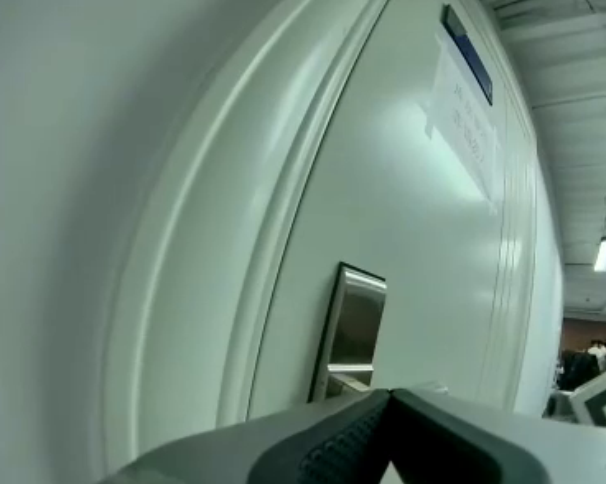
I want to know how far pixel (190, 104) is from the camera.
15.9 cm
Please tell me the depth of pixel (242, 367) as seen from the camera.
18.8 cm
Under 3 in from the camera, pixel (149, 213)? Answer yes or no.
no
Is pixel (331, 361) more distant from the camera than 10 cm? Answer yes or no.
yes
